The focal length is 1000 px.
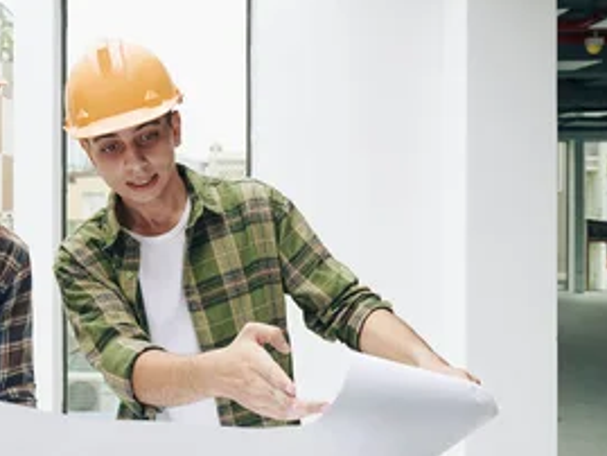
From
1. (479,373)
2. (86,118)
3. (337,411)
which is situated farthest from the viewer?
(479,373)

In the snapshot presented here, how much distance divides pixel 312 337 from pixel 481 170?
79 cm

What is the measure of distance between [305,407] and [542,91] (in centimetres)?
245

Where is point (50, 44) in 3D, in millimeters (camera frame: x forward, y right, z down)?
(3363, -857, -625)

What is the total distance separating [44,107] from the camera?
336cm

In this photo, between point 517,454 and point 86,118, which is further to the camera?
point 517,454

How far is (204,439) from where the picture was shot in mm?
975

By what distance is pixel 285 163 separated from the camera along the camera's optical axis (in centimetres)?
349

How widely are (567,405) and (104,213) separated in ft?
19.6

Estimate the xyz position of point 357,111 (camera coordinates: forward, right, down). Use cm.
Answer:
(353, 18, -40)

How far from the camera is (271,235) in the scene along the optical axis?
1.47 m

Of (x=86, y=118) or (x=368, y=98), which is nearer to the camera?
(x=86, y=118)

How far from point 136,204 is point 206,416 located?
0.32 meters

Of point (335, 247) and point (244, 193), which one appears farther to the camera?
point (335, 247)

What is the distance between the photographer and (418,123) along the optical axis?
356cm

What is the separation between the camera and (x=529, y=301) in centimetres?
332

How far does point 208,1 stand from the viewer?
3.72 m

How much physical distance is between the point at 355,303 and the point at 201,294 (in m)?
0.22

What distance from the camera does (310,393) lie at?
11.2 feet

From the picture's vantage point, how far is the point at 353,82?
11.6 ft

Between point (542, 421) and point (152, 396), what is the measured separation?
236 cm

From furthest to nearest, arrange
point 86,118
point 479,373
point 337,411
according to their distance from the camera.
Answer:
1. point 479,373
2. point 86,118
3. point 337,411

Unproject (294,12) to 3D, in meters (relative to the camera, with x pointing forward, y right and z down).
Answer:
(3.49, -0.04, -0.74)
